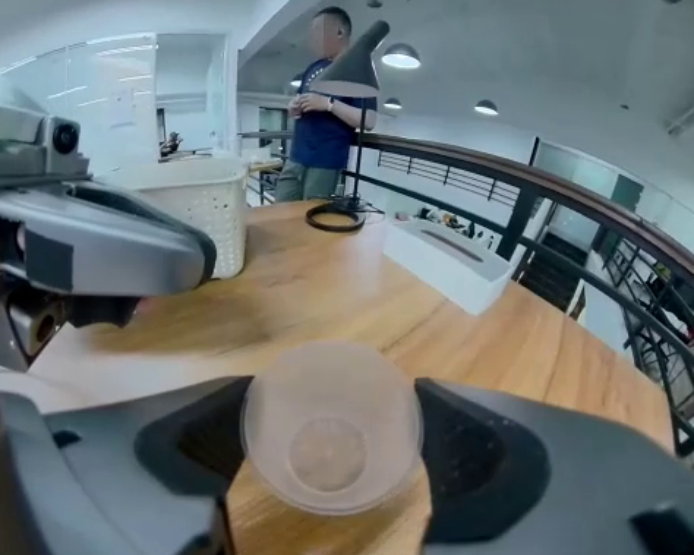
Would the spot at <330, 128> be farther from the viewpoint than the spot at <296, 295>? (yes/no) yes
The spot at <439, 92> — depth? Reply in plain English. The depth at the spot at <439, 92> is 4.1 metres.
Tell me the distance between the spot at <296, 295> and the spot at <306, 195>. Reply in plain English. Measured point to point, the spot at <296, 295> and the spot at <306, 195> are 1.0 metres apart.
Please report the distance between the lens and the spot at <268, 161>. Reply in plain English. The spot at <268, 161> has a depth from the camera of 1.4 metres.
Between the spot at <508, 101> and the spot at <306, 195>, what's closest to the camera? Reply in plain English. For the spot at <508, 101> versus the spot at <306, 195>, closer to the camera is the spot at <306, 195>.
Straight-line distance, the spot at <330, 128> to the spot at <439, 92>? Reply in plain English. Measured in 3D, the distance from the spot at <330, 128> to the spot at <439, 92> is 5.4 metres.
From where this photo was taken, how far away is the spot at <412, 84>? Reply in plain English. The spot at <412, 84> is at a depth of 4.4 metres.
